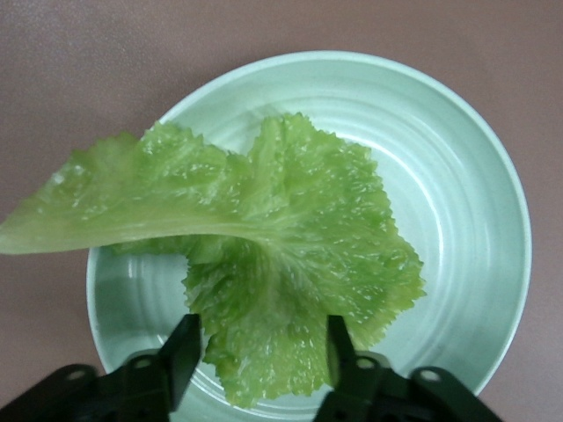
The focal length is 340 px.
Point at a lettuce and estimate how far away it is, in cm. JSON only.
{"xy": [284, 229], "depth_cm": 14.4}
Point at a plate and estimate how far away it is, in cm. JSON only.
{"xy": [452, 185], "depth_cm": 16.3}
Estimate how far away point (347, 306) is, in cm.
15.8
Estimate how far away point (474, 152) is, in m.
0.153
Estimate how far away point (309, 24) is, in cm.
15.4
